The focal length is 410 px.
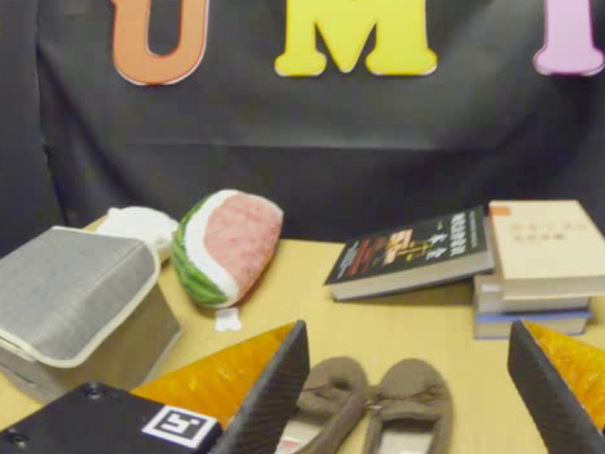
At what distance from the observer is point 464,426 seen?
36.3cm

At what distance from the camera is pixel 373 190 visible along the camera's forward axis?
2.934 feet

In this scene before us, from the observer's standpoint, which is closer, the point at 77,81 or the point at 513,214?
the point at 513,214

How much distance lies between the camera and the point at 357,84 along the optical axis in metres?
0.809

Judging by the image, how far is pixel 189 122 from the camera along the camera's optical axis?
954mm

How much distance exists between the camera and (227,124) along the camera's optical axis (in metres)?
0.926

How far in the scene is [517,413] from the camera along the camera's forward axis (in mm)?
360

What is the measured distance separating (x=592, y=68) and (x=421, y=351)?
71.8cm

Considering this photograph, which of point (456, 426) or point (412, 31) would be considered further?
point (412, 31)

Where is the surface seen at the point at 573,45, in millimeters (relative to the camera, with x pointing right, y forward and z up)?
(536, 627, 410)

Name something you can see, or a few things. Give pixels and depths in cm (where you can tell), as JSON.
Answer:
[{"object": "storage box", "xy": [62, 313]}, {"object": "plush watermelon slice", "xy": [226, 246], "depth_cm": 63.5}]

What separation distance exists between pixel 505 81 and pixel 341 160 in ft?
1.306

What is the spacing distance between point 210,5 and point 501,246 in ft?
2.777

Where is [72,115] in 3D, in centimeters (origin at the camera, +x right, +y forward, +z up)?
(-70.5, 104.2, 30.9)

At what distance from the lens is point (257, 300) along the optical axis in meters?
0.661

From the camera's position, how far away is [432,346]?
0.507 m

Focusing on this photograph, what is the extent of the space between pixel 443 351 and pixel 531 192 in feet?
1.713

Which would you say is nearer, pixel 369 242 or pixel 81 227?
pixel 369 242
